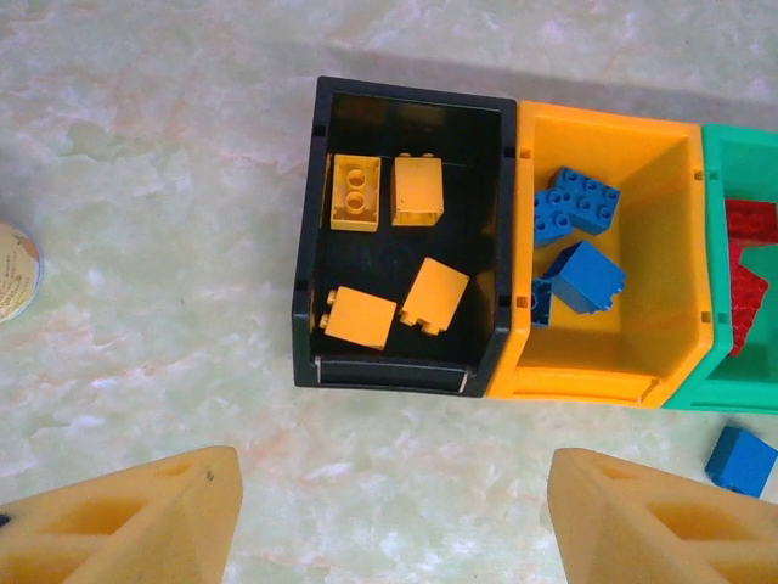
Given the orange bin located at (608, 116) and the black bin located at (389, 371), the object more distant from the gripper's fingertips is the orange bin.
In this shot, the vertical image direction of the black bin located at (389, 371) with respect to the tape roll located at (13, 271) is down.
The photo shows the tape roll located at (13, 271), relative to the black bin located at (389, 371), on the left.
